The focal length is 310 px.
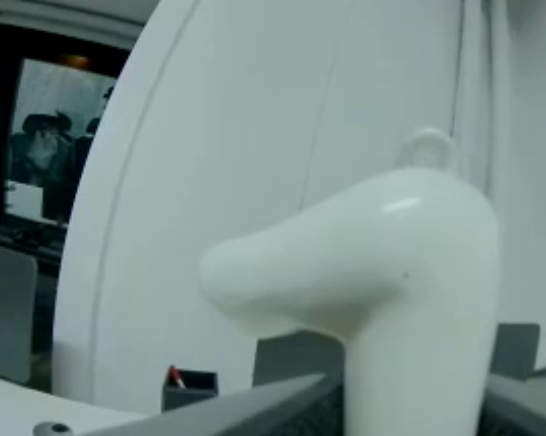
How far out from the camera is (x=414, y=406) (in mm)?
66

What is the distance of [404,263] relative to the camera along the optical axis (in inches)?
2.76

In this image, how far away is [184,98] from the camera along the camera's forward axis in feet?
2.730

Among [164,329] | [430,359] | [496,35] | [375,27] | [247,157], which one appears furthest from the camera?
[496,35]

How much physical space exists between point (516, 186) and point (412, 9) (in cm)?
86.9

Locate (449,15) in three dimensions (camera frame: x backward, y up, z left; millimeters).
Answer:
(-1093, 957, -734)

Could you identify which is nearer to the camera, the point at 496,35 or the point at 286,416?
the point at 286,416

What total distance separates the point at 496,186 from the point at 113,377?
1.356m

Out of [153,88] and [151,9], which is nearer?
[153,88]

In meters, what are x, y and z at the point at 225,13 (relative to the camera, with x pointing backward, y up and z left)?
(-0.879, 0.616, 0.179)

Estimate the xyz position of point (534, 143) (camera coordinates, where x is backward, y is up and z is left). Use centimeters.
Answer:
(-88.5, 30.9, -99.1)

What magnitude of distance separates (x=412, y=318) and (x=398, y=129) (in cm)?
102.4

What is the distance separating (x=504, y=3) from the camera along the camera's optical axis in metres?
1.127

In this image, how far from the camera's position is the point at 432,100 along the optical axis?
3.306 feet

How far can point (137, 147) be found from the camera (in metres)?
0.796

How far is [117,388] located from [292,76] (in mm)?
966

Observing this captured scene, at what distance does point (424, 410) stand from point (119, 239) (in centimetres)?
81.4

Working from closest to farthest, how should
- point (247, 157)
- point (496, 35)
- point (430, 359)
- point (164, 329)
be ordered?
point (430, 359) → point (164, 329) → point (247, 157) → point (496, 35)

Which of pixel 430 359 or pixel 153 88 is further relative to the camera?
pixel 153 88

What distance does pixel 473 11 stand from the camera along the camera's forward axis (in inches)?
41.65

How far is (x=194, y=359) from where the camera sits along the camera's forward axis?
767 millimetres

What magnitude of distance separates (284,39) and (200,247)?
0.666 metres

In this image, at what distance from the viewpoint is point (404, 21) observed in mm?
1025
